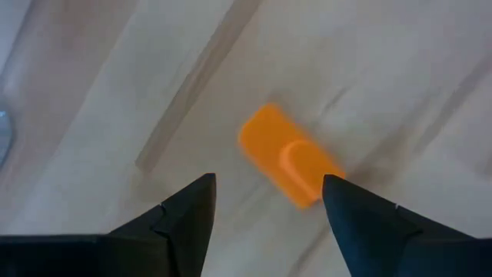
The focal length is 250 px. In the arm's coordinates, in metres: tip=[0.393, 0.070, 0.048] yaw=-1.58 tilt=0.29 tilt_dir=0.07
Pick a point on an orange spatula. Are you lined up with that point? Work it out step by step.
Orange spatula: at (290, 156)
Where the gripper would land: (267, 172)
Error right in the image ≈ 0.013 m
Error up in the image ≈ 0.009 m
Image right, in the arm's axes = (cos(yaw), sin(yaw)) = (cos(-1.58), sin(-1.58)) = (-0.009, -1.000)
Image up, in the arm's axes = (-sin(yaw), cos(yaw)) = (1.000, -0.009)
Move = error right · image right + error up · image up = 0.013 · (-0.009, -1.000) + 0.009 · (1.000, -0.009) = (0.009, -0.013) m
Target = tip + move = (0.393, 0.070) + (0.009, -0.013) = (0.402, 0.057) m
Length of the move = √(0.009² + (-0.013)²) = 0.016 m
Lined up (within 0.02 m)? 0.016 < 0.02, so yes
